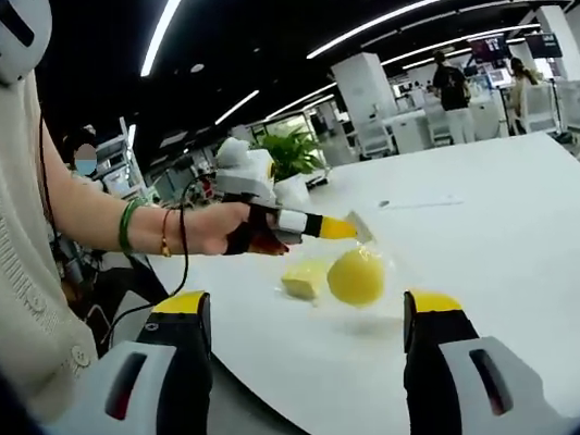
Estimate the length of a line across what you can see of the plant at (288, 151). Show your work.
Physical size ≈ 17.1 cm
Edges: (284, 135), (294, 174)
Apparent size = √((294 - 284)² + (174 - 135)²) = 40 px
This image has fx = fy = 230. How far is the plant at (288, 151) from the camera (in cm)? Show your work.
Depth = focal length · physical size / apparent size = 230 · 17.1 / 40 = 98.3 cm
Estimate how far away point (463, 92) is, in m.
2.095
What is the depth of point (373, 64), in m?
5.200
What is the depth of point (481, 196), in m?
0.466
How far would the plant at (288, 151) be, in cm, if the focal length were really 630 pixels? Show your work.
Depth = focal length · physical size / apparent size = 630 · 17.1 / 40 = 269.3 cm
